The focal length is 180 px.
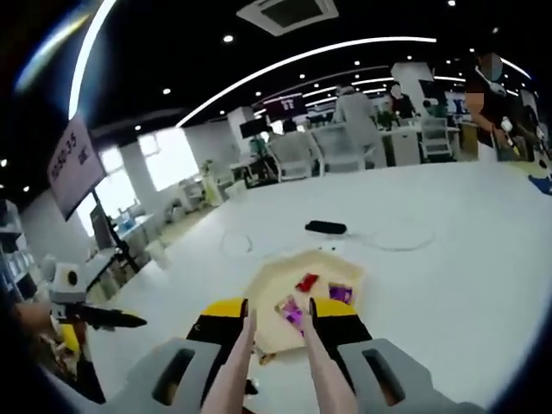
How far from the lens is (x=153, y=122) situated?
3652 millimetres

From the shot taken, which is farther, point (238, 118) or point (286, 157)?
point (238, 118)

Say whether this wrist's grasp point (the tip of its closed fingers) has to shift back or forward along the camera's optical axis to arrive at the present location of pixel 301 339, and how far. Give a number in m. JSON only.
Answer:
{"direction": "forward", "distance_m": 0.081}

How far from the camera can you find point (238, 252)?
0.50 m

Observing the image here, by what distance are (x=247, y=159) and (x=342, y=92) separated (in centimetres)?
278.3

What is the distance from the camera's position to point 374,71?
3.69 m

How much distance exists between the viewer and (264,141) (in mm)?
3798

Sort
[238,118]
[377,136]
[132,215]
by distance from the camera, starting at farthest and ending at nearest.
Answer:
1. [238,118]
2. [132,215]
3. [377,136]

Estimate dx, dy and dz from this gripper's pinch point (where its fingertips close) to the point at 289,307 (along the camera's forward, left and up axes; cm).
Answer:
(13.0, -0.5, -8.9)

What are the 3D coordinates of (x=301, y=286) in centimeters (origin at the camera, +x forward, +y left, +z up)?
(30.0, -3.9, -12.7)

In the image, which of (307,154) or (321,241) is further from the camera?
(307,154)

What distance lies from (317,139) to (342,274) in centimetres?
159.3

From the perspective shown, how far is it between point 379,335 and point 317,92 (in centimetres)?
597.0

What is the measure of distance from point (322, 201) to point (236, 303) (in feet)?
1.90

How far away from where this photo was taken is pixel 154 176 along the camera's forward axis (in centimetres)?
394.1

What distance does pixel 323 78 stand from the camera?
4111 mm

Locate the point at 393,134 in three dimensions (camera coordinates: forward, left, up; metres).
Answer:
(1.938, -1.540, 1.065)

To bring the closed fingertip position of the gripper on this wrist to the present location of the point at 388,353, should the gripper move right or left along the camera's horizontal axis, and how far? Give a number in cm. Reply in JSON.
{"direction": "right", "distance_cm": 3.0}

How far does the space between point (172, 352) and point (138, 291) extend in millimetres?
621

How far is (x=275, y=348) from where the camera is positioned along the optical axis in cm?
19.0

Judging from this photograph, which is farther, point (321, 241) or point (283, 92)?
point (283, 92)

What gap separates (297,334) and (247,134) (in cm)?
398.8

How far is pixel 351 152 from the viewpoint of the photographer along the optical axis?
150.5cm

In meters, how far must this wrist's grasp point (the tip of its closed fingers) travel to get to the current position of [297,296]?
0.19

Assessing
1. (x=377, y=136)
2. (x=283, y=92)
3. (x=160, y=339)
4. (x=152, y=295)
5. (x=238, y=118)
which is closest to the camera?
(x=160, y=339)

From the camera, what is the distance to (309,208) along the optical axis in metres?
0.62

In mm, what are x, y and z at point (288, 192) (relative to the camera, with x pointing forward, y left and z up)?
(842, -43, 99)
